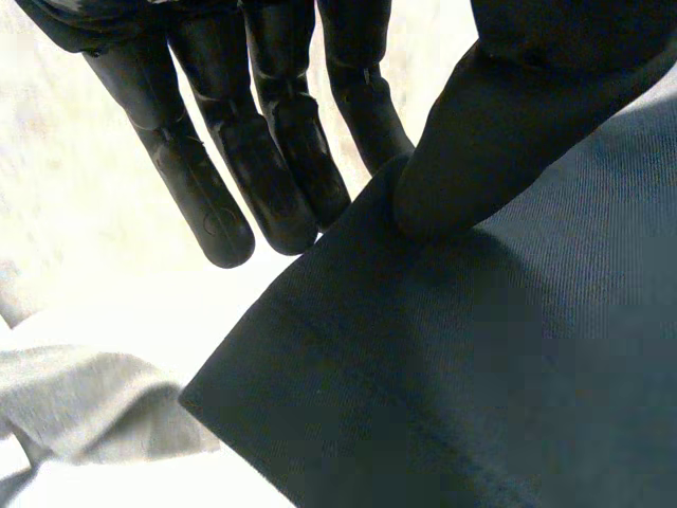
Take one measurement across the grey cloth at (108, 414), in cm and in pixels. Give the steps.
Real size ≈ 9.1 cm
Endpoints: (104, 351), (111, 462)
Size in the image = √((111 - 104)² + (462 - 351)²) = 111 px
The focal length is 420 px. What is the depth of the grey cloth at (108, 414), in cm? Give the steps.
Distance = focal length × real size / size in the image = 420 × 9.1 / 111 = 34.4 cm
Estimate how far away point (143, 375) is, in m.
0.333
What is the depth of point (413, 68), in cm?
67.0
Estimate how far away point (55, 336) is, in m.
0.583
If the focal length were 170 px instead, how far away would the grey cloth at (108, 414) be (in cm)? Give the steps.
Distance = focal length × real size / size in the image = 170 × 9.1 / 111 = 13.9 cm
